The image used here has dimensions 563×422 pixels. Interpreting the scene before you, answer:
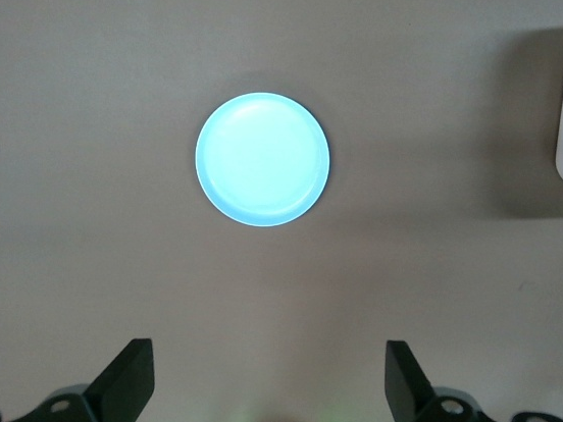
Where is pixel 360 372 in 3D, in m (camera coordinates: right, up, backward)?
(0.131, -0.267, -0.646)

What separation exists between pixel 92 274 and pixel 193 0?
16.97 inches

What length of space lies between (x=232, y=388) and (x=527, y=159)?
58.4 cm

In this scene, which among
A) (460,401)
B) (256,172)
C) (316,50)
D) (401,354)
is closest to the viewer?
(460,401)

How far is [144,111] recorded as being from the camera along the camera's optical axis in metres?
0.557

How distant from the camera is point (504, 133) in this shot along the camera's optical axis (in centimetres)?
53.5

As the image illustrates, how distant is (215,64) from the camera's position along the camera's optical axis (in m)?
0.535

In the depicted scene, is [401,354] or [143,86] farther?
[143,86]

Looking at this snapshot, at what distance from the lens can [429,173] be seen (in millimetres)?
556

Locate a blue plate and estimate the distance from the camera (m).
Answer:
[263,159], 0.562 m

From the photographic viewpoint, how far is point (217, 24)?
0.522 metres

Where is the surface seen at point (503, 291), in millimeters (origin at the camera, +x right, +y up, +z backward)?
(343, -124, -596)

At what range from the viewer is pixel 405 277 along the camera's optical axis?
0.599 metres

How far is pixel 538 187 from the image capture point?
1.810 feet

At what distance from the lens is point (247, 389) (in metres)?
0.667

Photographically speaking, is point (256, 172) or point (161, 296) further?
point (161, 296)

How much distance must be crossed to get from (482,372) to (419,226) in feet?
0.920

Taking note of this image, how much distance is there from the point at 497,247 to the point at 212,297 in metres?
0.441
